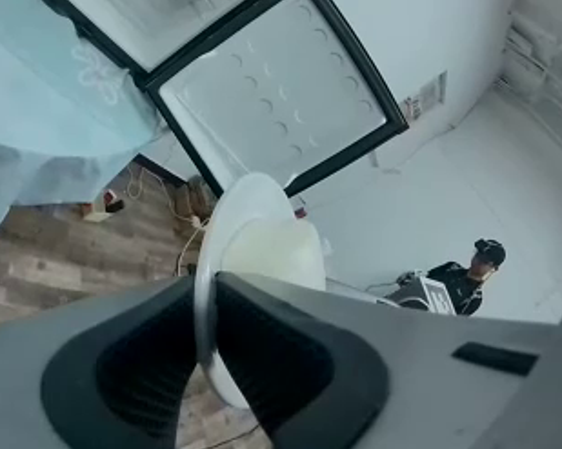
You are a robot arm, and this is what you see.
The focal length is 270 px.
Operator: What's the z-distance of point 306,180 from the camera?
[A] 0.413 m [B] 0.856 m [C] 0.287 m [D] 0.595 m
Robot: [D]
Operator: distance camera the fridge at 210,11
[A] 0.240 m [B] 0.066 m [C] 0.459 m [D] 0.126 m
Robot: [C]
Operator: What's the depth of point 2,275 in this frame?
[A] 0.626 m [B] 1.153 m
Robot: [A]
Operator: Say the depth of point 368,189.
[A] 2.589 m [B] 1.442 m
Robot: [A]
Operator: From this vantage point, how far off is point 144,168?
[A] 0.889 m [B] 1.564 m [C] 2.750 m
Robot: [B]
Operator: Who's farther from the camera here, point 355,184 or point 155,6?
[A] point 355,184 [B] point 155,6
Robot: [A]
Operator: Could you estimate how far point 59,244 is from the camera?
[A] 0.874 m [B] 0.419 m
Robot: [A]
